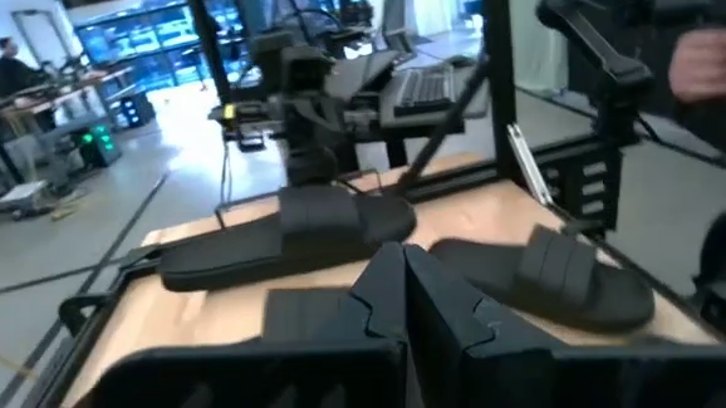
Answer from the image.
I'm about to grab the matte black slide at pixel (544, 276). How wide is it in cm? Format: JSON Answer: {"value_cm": 10.1}
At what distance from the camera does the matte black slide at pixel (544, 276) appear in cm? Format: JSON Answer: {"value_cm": 45.3}
